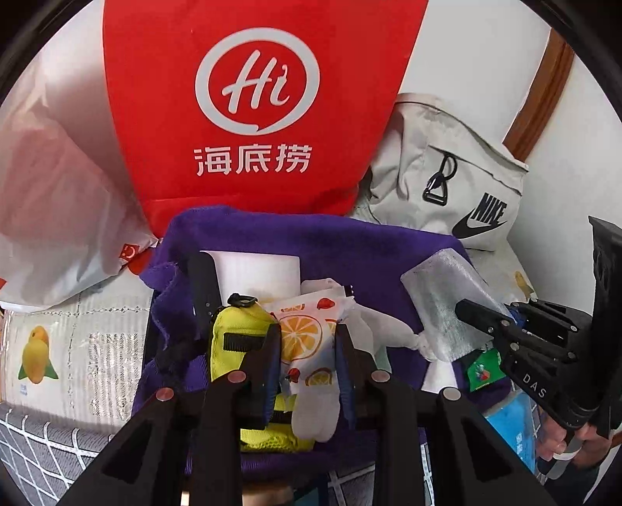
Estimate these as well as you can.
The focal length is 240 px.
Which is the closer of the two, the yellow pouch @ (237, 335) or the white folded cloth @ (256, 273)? the yellow pouch
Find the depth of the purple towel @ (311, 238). 9.0in
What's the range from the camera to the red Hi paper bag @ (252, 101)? 5.2in
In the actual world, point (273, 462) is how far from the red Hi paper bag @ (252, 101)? 9.1in
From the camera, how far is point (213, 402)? 2.5in
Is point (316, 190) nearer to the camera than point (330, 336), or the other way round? point (330, 336)
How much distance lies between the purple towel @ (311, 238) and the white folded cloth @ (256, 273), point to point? 3.0in
